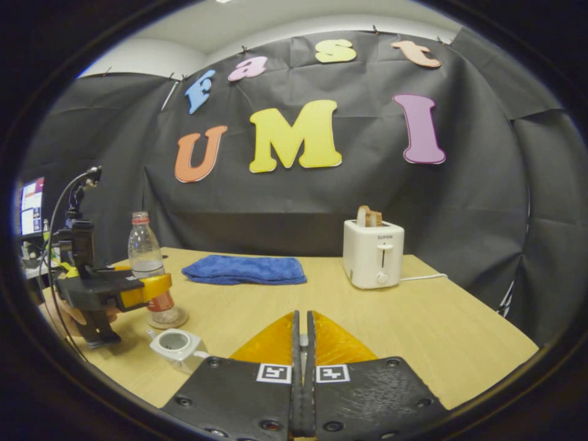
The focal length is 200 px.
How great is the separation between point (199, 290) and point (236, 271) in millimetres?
123

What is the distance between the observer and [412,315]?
0.913ft

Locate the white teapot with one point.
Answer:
(177, 348)

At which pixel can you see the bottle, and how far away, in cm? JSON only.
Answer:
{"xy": [147, 263], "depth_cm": 24.7}

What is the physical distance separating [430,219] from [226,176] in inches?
31.78

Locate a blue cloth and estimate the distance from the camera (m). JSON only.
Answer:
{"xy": [245, 270], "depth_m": 0.538}

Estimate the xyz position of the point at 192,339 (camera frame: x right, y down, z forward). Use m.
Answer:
(-0.123, 0.155, 0.167)

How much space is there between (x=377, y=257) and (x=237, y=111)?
91.0 cm

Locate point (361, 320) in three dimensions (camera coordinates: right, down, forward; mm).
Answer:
(120, 205, 299)

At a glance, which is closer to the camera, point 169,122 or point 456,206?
point 456,206

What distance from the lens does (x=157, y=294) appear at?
236 millimetres

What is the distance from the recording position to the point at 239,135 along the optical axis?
0.77 meters

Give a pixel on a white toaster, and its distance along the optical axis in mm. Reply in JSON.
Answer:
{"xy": [373, 253], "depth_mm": 401}

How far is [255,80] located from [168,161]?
2.209 ft

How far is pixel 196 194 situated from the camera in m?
0.83

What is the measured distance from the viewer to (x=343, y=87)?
0.61 metres

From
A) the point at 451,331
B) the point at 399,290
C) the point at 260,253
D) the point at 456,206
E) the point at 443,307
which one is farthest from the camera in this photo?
the point at 260,253

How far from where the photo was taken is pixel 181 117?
2.942 feet

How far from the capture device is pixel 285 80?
0.70 metres

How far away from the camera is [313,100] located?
65.7 cm

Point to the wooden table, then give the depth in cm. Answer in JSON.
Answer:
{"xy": [433, 331], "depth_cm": 21.1}

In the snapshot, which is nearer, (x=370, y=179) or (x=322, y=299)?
(x=322, y=299)
